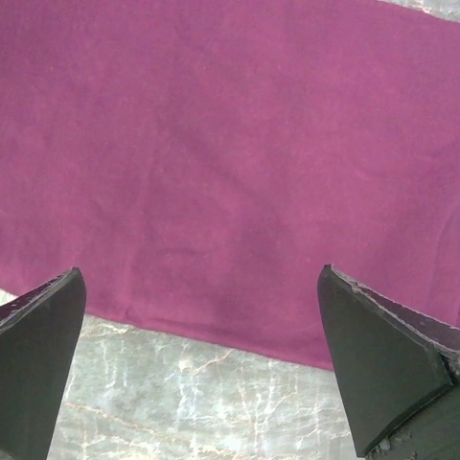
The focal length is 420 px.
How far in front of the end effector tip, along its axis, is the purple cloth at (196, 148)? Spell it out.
seventeen centimetres
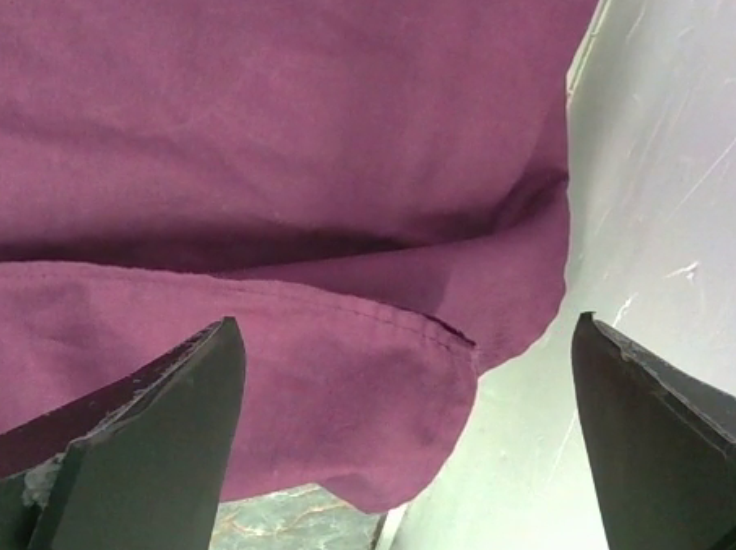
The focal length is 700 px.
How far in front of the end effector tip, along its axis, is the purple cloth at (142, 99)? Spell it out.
nine centimetres
